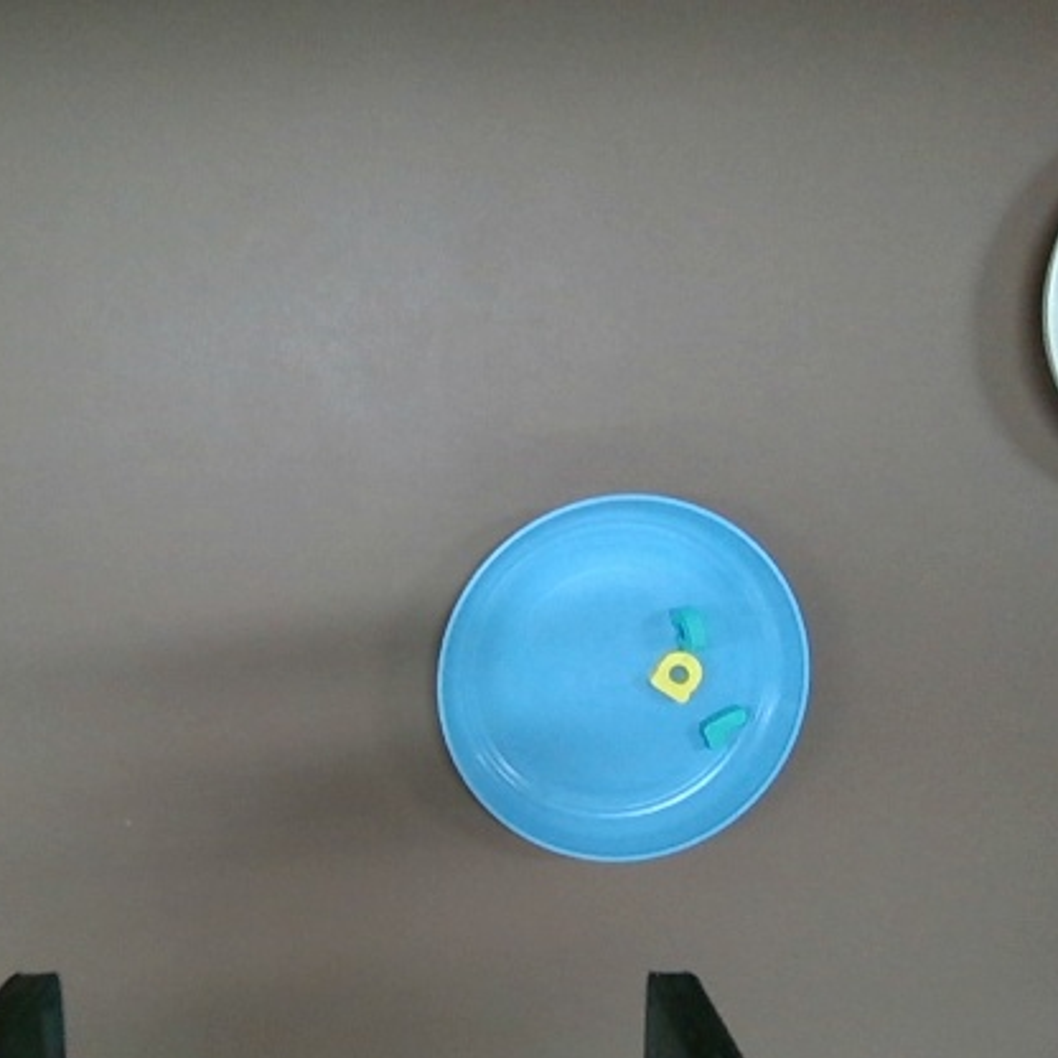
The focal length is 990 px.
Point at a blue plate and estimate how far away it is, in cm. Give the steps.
Location: (583, 761)
Endpoints: (438, 677), (807, 677)
Span in pixels = 807 - 438 = 369 px
True span ~ 19.7 cm
Depth = focal length * true span / span in pixels = 990 * 19.7 / 369 = 52.9 cm
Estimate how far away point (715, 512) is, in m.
0.528
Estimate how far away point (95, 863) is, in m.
0.543
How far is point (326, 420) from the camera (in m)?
0.511
